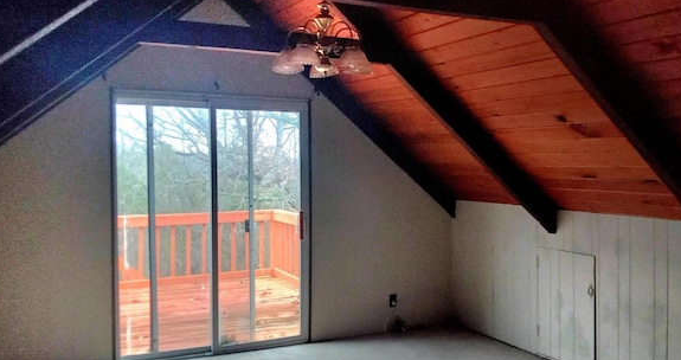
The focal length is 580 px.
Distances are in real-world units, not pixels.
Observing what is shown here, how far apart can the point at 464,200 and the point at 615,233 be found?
5.22 ft

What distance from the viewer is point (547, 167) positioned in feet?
12.7

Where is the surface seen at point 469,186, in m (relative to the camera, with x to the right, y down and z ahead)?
(1.10, 0.06, 4.92)

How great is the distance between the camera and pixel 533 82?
3.13m

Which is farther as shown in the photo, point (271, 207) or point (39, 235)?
point (271, 207)

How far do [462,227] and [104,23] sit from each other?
152 inches

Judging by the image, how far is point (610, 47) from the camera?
265cm

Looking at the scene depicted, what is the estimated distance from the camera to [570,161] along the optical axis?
363cm

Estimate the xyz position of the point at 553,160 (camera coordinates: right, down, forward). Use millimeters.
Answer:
(1386, -127, 3741)

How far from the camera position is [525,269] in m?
4.63

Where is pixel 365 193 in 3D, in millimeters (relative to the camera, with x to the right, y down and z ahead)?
(219, 120, 5064)

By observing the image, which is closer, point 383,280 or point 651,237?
point 651,237

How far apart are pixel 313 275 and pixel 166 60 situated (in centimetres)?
208

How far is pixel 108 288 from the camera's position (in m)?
4.18

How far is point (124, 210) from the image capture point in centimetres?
429

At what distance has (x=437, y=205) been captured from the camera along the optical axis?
17.7 ft

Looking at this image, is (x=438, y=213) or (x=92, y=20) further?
(x=438, y=213)

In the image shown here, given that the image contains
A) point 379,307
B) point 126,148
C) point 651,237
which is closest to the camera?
point 651,237

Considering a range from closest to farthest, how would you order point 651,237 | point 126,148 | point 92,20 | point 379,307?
point 92,20 < point 651,237 < point 126,148 < point 379,307

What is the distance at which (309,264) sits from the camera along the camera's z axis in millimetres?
4850

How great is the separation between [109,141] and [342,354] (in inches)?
93.5

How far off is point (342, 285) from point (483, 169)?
1585 millimetres

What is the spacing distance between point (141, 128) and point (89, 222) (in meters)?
0.77
